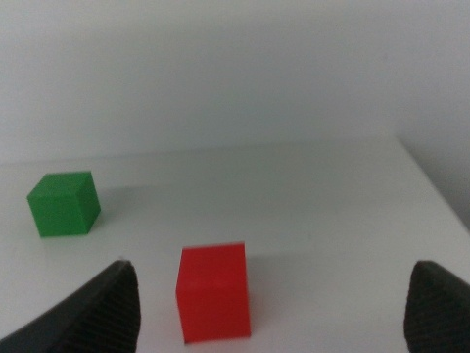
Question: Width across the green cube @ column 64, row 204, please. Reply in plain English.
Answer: I'd say 0.070 m.

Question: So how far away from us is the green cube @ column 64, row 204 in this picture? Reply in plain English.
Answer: That's 0.450 m.

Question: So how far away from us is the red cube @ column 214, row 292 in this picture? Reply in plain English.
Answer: Somewhere near 0.305 m.

